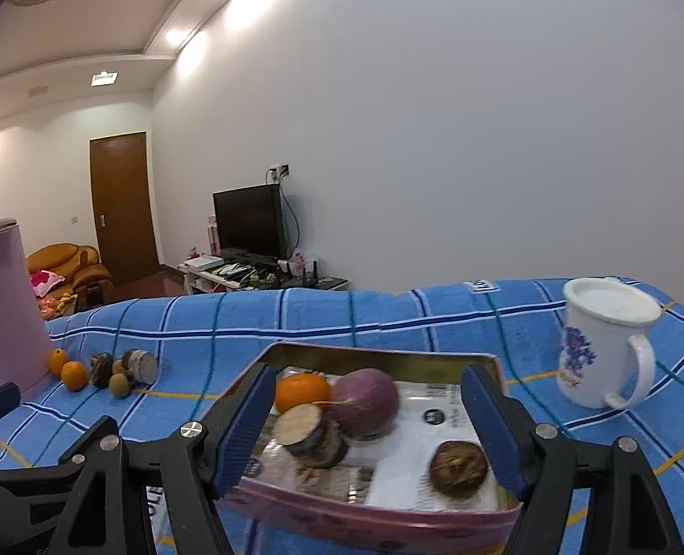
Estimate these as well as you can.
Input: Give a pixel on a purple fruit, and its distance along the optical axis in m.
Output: (367, 395), 0.199 metres
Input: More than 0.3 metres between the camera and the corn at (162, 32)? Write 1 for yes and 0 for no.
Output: I can't tell, because I don't see any corn.
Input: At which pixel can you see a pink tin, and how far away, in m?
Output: (363, 518), 0.114 metres
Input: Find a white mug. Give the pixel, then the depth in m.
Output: (605, 342), 0.171 metres
